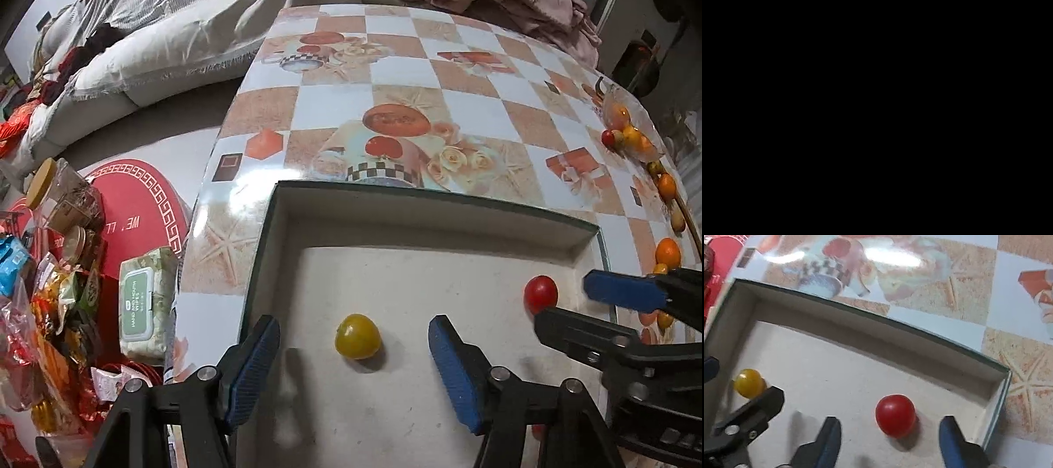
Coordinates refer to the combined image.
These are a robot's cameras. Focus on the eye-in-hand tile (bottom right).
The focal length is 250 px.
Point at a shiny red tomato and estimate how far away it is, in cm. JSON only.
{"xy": [895, 415], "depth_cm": 12.9}
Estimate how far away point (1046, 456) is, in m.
0.12
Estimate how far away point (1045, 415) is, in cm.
12.9
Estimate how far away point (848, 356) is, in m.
0.16
